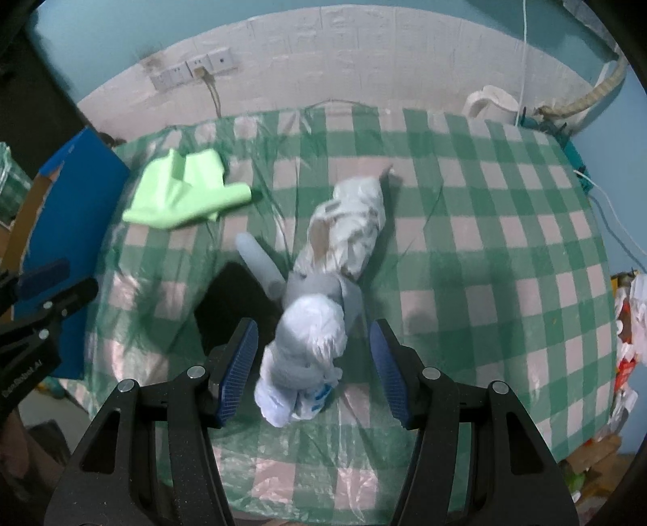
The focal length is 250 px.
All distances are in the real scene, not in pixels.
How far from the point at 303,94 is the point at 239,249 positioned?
73.5 centimetres

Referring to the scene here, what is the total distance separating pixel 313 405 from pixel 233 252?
0.146 metres

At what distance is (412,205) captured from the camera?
0.710ft

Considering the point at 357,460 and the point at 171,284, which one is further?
the point at 171,284

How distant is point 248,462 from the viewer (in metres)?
0.140

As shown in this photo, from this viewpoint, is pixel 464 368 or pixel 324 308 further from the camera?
pixel 464 368

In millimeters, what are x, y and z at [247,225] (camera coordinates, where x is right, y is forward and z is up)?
(-60, 225, 34)

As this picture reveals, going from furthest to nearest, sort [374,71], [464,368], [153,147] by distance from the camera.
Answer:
[374,71] → [153,147] → [464,368]

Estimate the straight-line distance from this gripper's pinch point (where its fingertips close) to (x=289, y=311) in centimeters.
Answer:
1.7

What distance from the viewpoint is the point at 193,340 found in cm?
18.9

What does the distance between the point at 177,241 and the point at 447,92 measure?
2.836 feet

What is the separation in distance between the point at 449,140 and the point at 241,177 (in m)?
0.232

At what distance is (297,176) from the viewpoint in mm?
236

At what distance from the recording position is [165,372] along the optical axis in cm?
17.7

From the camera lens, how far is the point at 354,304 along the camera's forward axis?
157mm

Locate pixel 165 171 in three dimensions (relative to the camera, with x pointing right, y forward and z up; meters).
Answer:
(-0.167, 0.235, 0.103)

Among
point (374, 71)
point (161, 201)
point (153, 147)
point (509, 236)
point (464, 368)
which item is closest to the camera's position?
point (464, 368)

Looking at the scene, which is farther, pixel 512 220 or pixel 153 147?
pixel 153 147

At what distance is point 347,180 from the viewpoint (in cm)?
19.3

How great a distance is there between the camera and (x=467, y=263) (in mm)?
192

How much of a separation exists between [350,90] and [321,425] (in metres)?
0.852

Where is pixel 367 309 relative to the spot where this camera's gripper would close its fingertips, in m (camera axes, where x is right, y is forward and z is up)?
(0.041, 0.060, 0.000)

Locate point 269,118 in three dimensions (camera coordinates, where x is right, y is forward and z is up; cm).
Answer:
(-5.0, 25.2, 16.6)

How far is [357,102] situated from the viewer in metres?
0.709

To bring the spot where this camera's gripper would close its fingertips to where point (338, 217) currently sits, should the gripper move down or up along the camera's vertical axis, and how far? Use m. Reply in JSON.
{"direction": "up", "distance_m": 0.068}

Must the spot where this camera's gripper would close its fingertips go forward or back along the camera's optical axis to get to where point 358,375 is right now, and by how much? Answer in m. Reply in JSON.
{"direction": "forward", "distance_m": 0.039}

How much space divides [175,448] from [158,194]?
0.843ft
